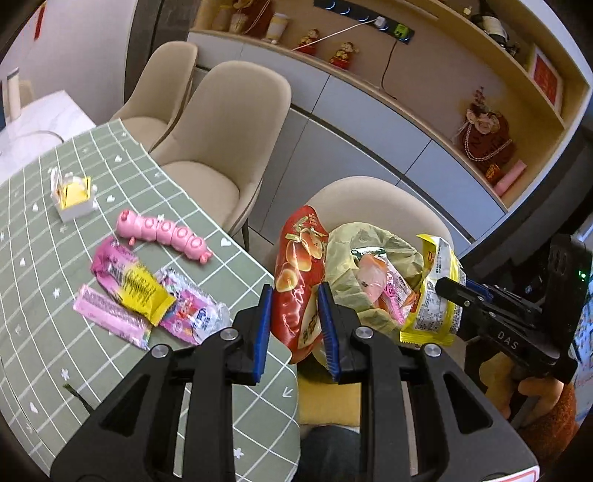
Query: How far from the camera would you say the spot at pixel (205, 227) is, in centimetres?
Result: Close to 31.6 cm.
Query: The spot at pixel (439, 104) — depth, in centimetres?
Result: 72.0 cm, roughly.
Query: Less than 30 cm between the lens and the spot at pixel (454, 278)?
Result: yep
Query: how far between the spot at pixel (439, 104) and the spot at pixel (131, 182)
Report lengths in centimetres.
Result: About 111.4 cm, straight-line.
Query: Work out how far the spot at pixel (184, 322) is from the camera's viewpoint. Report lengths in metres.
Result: 0.219 m, roughly.
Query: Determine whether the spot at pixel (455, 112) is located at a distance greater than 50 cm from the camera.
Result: yep
